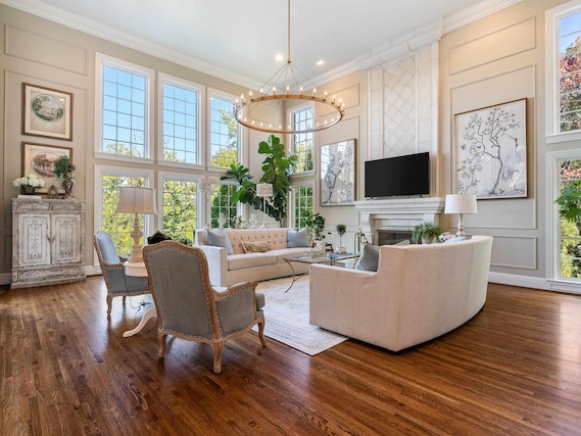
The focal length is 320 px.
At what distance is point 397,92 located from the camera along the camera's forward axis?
672cm

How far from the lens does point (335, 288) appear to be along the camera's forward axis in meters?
2.91

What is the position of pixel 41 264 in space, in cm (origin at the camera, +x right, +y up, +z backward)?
(-393, -74, -513)

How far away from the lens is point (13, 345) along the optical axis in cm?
274

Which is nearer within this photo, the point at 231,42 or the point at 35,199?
the point at 35,199

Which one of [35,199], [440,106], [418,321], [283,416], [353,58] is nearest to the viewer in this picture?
[283,416]

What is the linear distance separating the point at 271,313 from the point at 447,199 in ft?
9.61

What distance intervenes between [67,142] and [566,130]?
818 centimetres

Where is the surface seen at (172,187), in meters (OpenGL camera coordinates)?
(-2.66, 0.69, -7.28)

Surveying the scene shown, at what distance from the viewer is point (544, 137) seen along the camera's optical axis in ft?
16.1

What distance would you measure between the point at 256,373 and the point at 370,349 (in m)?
0.97

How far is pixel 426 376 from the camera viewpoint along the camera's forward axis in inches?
86.8

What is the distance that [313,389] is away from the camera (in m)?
2.04

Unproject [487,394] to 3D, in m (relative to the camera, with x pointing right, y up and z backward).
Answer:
(1.20, -1.08, -1.97)

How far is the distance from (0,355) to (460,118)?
6.90m

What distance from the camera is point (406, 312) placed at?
8.35ft

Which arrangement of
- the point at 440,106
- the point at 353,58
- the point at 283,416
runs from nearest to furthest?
the point at 283,416 < the point at 440,106 < the point at 353,58

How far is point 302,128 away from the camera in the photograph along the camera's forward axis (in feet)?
29.3

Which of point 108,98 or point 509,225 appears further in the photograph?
point 108,98

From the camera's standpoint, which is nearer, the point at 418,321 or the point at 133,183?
the point at 418,321

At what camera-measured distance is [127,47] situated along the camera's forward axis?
6532mm

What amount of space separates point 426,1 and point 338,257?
4.57 meters

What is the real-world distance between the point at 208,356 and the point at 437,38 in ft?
21.6
